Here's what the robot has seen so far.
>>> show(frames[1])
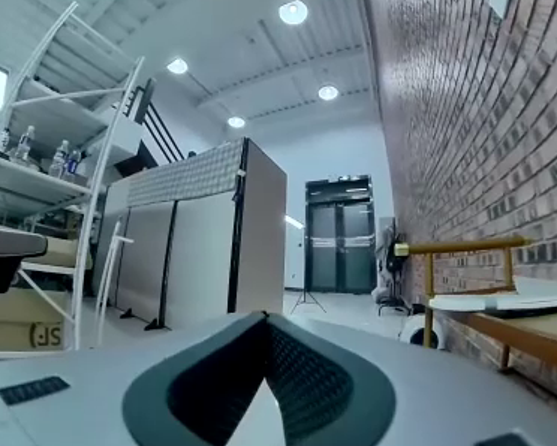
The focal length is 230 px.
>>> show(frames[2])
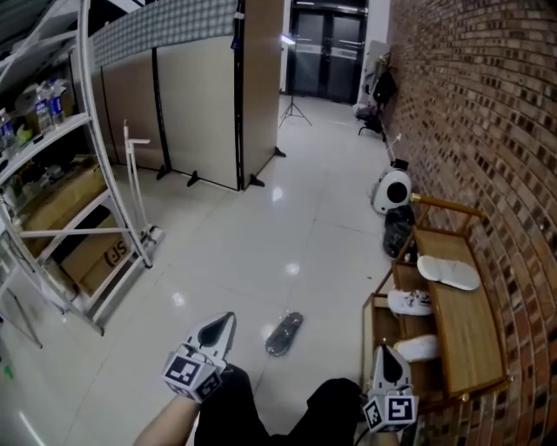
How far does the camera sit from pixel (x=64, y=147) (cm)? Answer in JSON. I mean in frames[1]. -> {"estimate_cm": 86}
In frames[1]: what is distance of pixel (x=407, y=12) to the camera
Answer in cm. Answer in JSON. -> {"estimate_cm": 109}
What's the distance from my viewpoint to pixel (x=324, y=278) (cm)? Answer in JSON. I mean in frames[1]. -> {"estimate_cm": 572}
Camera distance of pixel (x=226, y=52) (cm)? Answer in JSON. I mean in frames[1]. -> {"estimate_cm": 459}
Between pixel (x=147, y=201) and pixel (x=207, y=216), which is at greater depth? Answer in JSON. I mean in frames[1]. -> {"estimate": "pixel (x=147, y=201)"}
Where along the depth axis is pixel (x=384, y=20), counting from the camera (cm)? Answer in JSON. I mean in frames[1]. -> {"estimate_cm": 193}
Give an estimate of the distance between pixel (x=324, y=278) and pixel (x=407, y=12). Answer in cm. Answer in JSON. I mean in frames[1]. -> {"estimate_cm": 548}
